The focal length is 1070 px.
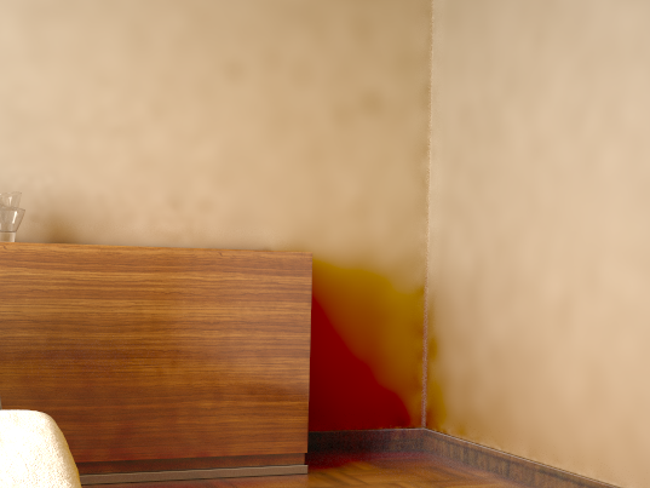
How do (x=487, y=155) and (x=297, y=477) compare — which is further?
(x=487, y=155)

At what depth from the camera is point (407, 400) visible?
504 cm

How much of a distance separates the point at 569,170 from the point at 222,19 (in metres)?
1.64

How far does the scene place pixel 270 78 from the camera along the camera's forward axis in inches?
188

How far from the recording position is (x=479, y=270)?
4.69 metres

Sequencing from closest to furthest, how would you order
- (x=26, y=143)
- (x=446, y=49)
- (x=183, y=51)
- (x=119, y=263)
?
(x=119, y=263) < (x=26, y=143) < (x=183, y=51) < (x=446, y=49)

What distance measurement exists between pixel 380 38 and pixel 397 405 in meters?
1.71

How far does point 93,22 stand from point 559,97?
1.94m

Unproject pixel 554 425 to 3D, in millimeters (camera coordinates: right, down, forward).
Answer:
(880, 695, 4184)

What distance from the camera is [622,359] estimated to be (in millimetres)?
3844

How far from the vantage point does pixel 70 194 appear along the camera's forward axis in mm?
4393

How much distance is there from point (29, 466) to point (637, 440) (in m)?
2.39

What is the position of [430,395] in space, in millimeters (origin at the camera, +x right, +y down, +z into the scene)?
(487, 703, 5037)

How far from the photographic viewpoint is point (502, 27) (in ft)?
15.0

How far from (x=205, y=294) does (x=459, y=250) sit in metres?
1.27

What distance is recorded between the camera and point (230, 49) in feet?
15.4

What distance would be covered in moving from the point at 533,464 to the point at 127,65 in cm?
233

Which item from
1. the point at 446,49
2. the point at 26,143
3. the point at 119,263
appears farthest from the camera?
the point at 446,49

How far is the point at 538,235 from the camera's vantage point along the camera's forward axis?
14.1ft

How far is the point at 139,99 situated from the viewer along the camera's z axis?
4.52 metres

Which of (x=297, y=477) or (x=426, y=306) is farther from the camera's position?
(x=426, y=306)

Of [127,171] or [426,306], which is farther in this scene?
[426,306]

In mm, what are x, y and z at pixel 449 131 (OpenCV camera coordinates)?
(572, -520, 4948)
